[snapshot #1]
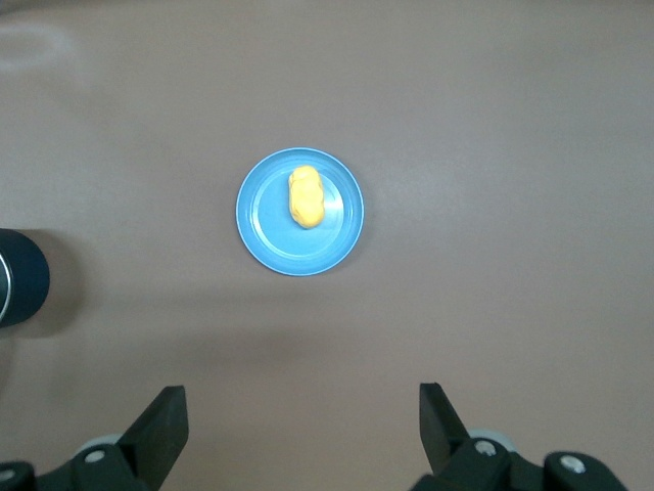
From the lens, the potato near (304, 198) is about 59.0 centimeters away.
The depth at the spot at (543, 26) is 61.9 centimeters.
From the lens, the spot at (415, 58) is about 62.2 centimeters away.
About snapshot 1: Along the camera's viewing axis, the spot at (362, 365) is 64.3 centimeters out.
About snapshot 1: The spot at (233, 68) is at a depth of 62.4 centimeters.
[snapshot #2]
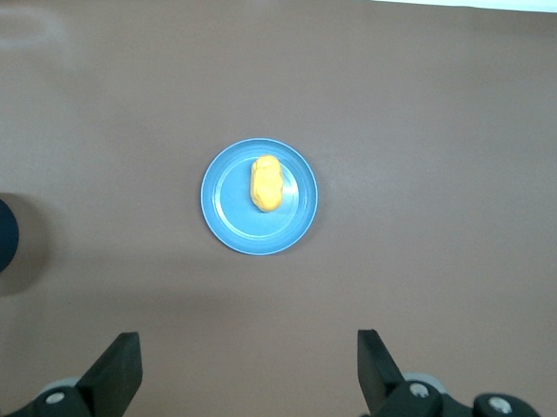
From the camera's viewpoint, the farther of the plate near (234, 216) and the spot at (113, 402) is the plate near (234, 216).
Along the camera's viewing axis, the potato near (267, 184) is 60.4 centimeters out.
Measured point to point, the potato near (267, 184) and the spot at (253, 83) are 18.7 centimeters apart.
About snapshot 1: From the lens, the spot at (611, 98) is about 62.2 centimeters away.
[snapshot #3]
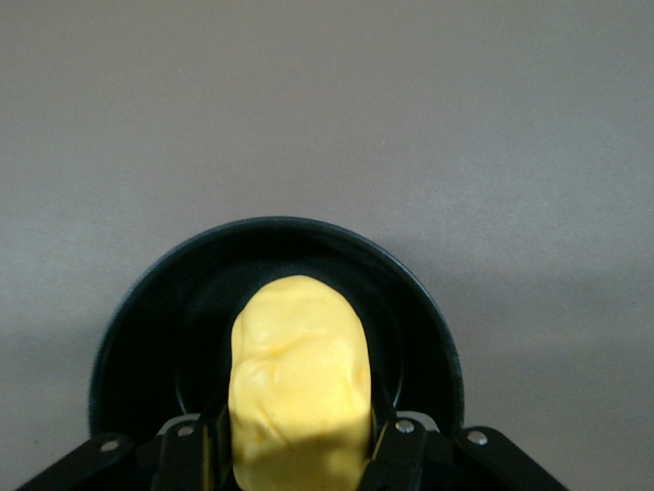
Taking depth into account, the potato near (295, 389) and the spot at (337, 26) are 25.3 centimeters apart.
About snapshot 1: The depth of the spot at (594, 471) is 9.1 centimeters.
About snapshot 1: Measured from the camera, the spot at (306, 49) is 62.2 centimeters away.
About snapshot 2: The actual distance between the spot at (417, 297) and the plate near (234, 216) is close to 35.3 centimeters.
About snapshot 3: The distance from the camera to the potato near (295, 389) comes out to 13.0 centimeters.
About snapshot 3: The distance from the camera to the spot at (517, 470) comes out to 9.3 centimeters.
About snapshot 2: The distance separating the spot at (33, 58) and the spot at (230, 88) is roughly 35.0 centimeters.
